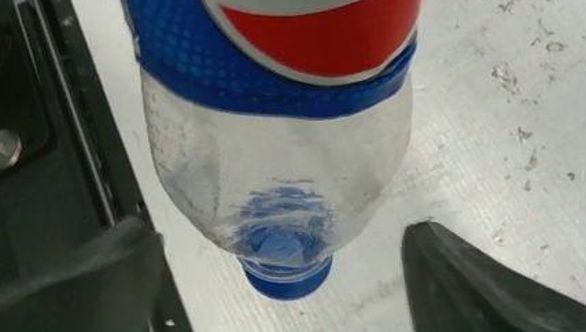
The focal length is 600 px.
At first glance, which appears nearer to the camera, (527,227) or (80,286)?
(80,286)

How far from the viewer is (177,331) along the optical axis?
343 millimetres

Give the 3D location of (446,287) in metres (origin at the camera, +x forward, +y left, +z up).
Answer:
(0.110, -0.028, -0.022)

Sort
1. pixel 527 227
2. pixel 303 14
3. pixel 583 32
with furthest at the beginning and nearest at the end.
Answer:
pixel 583 32 > pixel 527 227 > pixel 303 14

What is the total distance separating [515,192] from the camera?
0.32 m

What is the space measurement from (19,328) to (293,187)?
5.6 cm

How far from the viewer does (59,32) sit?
1.456ft

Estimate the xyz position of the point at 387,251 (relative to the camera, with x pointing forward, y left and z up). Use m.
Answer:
(0.324, -0.051, -0.046)

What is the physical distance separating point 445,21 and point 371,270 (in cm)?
15.6

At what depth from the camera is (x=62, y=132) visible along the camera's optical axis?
0.41m

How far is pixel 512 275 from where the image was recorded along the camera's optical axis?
0.10m

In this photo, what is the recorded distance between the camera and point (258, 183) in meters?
0.12

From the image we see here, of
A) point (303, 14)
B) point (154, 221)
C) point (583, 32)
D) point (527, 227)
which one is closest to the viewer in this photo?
point (303, 14)

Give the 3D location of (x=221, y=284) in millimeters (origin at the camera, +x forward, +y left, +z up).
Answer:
(344, 41, -68)

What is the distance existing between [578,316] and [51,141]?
0.38 metres

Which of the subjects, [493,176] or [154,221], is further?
[154,221]

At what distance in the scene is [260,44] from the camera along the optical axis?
0.290 feet

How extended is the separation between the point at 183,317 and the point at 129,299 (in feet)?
0.76

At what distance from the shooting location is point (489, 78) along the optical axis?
33.9cm

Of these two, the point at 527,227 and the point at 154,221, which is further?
the point at 154,221

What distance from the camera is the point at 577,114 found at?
319 millimetres

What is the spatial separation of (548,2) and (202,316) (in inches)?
10.62

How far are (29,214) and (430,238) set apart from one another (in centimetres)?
33.6
